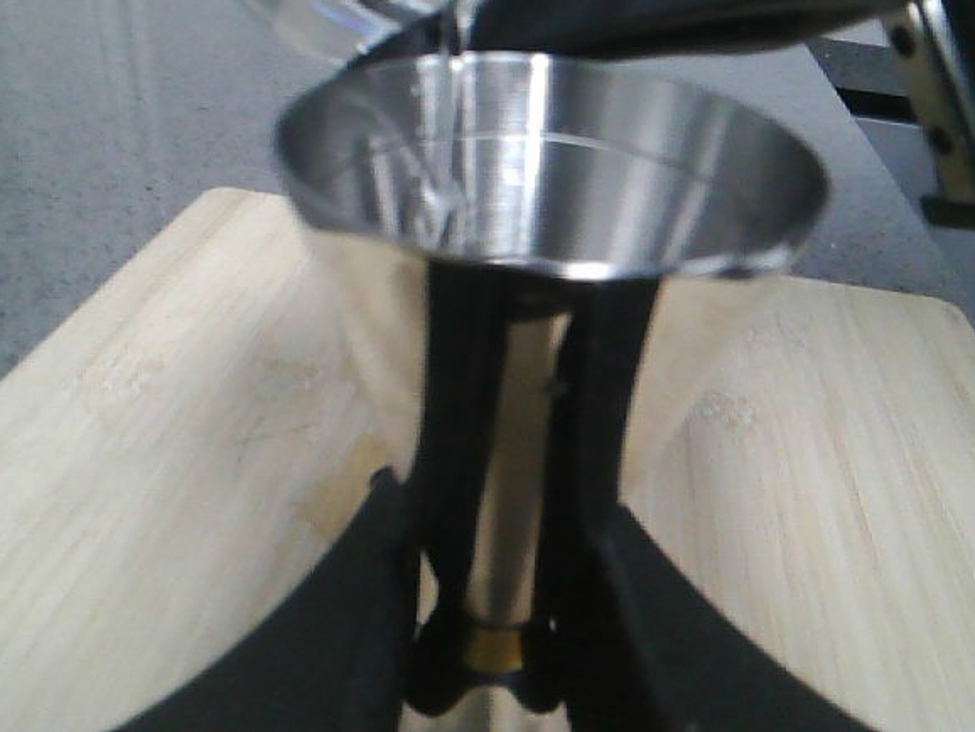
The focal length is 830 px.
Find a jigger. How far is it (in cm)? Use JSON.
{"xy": [549, 235], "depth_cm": 8.7}
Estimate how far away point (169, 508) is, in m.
0.183
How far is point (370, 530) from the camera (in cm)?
9.4
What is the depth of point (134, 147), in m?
0.382
